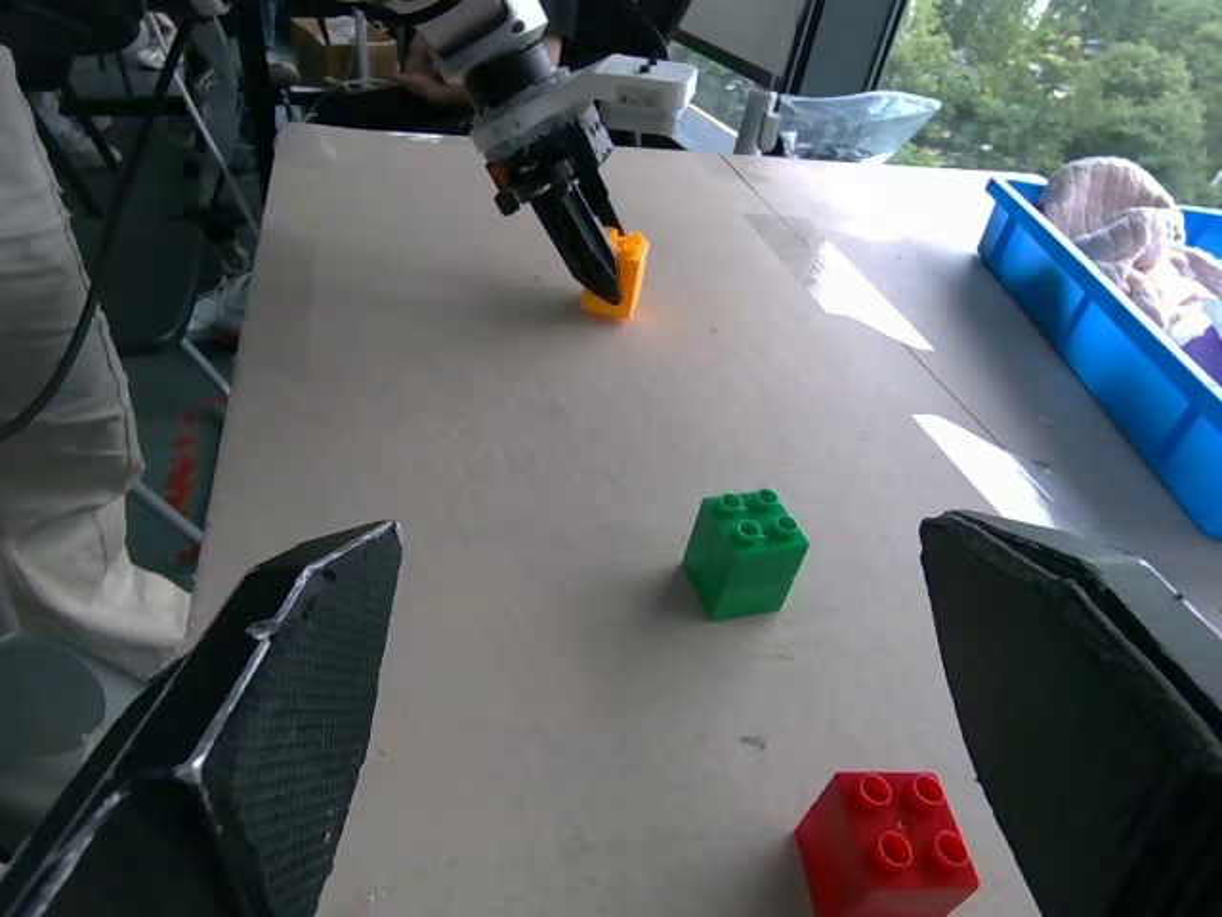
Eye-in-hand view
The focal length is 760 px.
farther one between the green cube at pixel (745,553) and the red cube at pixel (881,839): The green cube
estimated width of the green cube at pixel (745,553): 48mm
